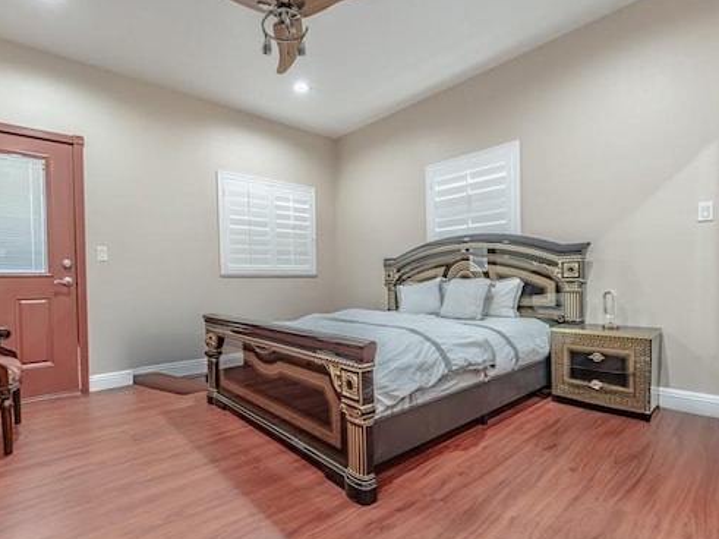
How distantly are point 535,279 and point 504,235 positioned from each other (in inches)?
19.8

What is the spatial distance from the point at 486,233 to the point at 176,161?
3229 millimetres

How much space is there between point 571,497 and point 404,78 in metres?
3.68

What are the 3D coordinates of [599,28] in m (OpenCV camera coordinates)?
(1.87, -1.87, 3.15)

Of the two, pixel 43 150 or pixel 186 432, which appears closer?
pixel 186 432

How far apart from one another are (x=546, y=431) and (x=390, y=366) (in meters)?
1.27

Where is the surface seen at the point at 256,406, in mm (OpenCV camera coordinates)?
(-668, 892, 2435)

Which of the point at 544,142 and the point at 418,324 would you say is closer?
the point at 418,324

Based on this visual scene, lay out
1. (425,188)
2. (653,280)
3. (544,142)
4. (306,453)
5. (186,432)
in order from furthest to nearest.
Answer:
(425,188), (544,142), (653,280), (186,432), (306,453)

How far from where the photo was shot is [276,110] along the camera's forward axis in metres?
4.50

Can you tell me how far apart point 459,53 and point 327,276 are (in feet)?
10.0

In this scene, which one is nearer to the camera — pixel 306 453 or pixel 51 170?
pixel 306 453

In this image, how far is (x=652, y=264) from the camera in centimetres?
286

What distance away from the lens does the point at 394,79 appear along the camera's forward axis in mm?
3923

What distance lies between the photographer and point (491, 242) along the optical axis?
3.66m

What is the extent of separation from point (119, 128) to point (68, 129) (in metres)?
0.42

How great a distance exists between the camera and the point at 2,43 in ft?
9.97

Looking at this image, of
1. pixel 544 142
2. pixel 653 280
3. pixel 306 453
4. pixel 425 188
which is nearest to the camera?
pixel 306 453

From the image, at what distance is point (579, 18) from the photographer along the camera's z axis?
313 cm

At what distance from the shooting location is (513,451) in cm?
209

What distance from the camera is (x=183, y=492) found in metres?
1.68

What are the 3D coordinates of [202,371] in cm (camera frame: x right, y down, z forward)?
(-170, 111, 407)

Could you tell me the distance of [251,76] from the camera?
3725mm
